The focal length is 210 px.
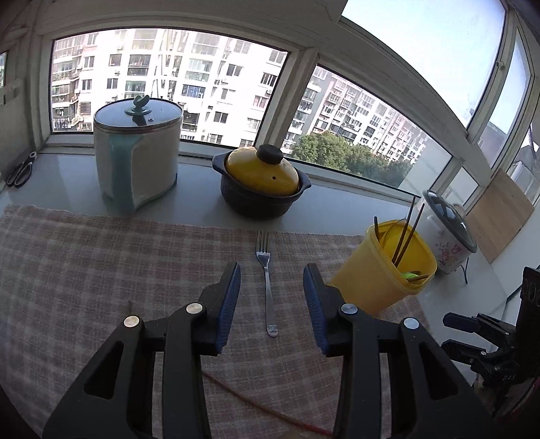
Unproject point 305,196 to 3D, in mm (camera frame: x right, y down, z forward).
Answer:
(90, -58, 540)

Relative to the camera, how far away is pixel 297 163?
1.998ft

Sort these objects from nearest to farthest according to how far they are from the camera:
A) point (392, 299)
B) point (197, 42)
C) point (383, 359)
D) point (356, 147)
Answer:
point (392, 299), point (383, 359), point (197, 42), point (356, 147)

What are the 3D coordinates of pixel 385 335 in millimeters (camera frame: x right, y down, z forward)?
(44, 44, 63)

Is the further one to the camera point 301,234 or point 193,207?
point 301,234

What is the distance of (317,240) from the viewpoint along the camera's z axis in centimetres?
43.0

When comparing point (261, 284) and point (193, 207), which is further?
point (193, 207)

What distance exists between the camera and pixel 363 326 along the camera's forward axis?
66mm

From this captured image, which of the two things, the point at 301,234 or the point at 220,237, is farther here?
the point at 301,234

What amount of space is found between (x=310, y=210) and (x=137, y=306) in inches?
16.32

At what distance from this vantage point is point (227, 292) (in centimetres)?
9.1

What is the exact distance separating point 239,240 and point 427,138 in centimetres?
80.8

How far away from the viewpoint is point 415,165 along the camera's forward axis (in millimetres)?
728

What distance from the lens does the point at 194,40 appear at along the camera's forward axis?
0.32m

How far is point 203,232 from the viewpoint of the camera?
0.34m

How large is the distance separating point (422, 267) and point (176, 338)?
1.230 ft

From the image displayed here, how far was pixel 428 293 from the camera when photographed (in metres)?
0.42

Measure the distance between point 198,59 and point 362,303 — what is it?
22.17 inches

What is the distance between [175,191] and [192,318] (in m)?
0.37

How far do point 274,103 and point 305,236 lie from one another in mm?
315

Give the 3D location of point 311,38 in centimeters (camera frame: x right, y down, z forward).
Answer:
(8.5, -36.7, 31.3)

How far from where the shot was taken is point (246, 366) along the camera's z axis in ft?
0.71

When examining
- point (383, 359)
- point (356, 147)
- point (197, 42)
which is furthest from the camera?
point (356, 147)
